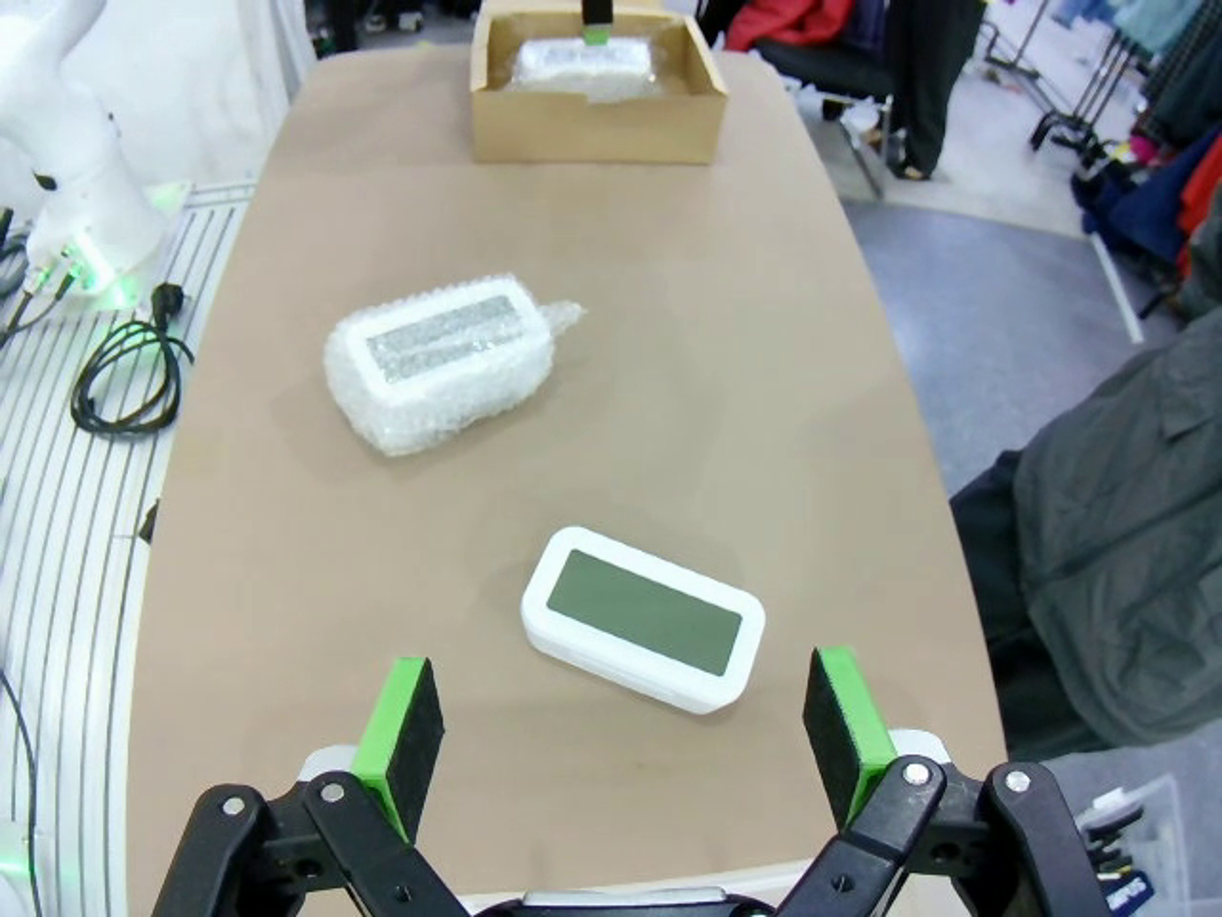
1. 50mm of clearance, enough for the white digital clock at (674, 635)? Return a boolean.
False
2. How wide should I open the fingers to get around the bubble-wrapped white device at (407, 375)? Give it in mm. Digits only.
95
